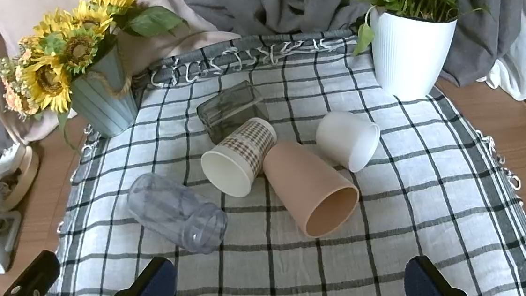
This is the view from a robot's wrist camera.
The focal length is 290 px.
Does moving the patterned paper cup seen at (232, 166) a short way to the left in the image take it farther from the white cup seen at (346, 137)? -> yes
To slide the patterned paper cup seen at (232, 166) away from the white cup seen at (346, 137), which way should I push it, right or left, from the camera's view? -> left
